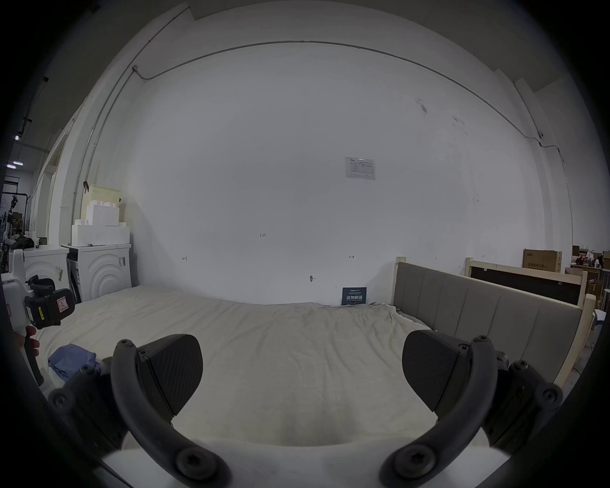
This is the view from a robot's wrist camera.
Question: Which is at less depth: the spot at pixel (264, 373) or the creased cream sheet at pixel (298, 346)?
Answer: The spot at pixel (264, 373) is the nearer one.

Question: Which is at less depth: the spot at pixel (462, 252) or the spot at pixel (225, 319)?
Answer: The spot at pixel (225, 319) is the nearer one.

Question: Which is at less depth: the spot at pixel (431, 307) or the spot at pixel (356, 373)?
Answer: The spot at pixel (356, 373) is the nearer one.

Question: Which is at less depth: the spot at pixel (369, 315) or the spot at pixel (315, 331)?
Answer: The spot at pixel (315, 331) is the nearer one.

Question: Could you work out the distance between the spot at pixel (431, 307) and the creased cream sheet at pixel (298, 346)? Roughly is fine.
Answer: It's about 0.63 meters.

